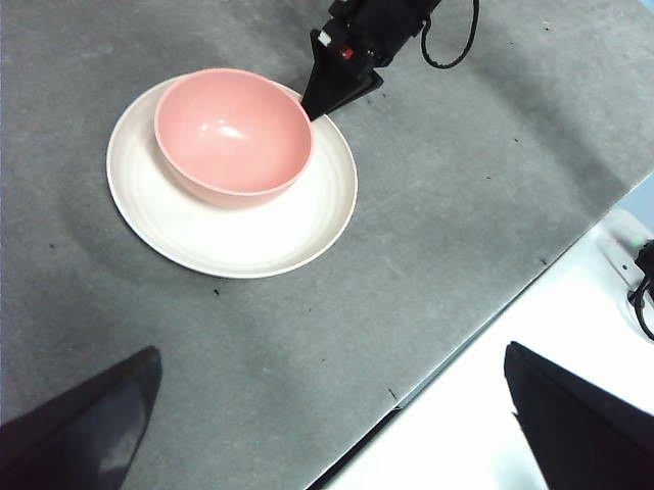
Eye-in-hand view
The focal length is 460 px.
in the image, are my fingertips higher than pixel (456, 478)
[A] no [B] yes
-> [B]
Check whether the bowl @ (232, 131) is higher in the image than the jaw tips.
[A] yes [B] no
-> [A]
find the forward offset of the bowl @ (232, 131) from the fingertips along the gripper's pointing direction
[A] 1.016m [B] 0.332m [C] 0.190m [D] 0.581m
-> [B]
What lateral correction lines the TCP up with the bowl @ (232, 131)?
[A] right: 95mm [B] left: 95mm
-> [B]
